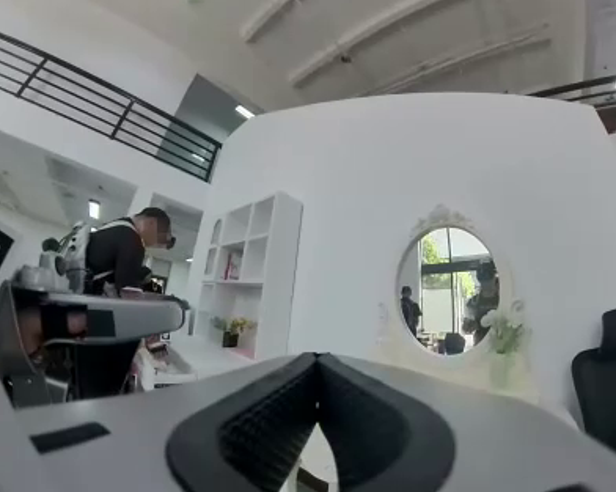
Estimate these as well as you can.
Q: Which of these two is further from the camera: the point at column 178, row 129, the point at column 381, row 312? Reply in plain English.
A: Between the point at column 178, row 129 and the point at column 381, row 312, the object deeper in the scene is the point at column 178, row 129.
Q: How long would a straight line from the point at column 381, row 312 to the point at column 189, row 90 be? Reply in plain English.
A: Going straight from the point at column 381, row 312 to the point at column 189, row 90 covers 5.29 metres.
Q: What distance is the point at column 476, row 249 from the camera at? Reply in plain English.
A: Relative to the camera, the point at column 476, row 249 sits at a depth of 0.90 metres.
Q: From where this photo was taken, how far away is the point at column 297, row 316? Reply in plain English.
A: The point at column 297, row 316 has a depth from the camera of 1.54 metres.
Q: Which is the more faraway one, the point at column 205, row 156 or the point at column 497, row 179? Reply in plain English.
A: Checking the point at column 205, row 156 against the point at column 497, row 179, the farther from the camera turns out to be the point at column 205, row 156.
